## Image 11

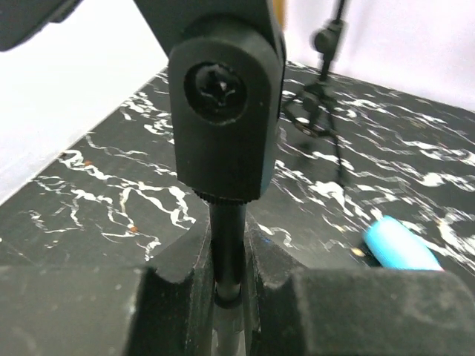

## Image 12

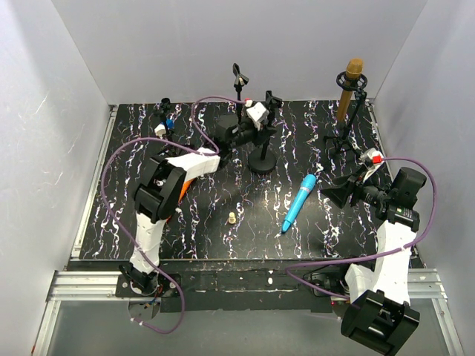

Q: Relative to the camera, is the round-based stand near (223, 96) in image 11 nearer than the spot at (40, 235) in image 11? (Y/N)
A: Y.
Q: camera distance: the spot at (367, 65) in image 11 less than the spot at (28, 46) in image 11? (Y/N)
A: N.
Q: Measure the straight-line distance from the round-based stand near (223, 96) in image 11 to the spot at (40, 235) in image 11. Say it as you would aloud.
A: Three hundred sixty-five millimetres.
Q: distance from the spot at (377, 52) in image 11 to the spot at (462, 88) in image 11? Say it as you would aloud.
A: One hundred forty-five millimetres.
